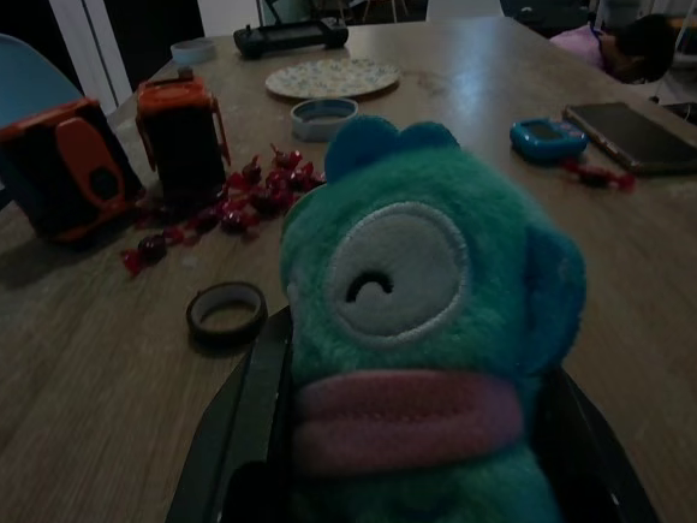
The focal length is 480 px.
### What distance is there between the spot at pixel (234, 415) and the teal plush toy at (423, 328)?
About 32 mm, straight-line.

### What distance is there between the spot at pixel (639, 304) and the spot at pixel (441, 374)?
About 261 mm, straight-line.

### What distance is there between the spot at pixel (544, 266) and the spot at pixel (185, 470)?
About 61 mm, straight-line.

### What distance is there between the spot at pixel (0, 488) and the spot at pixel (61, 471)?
About 24 mm, straight-line.

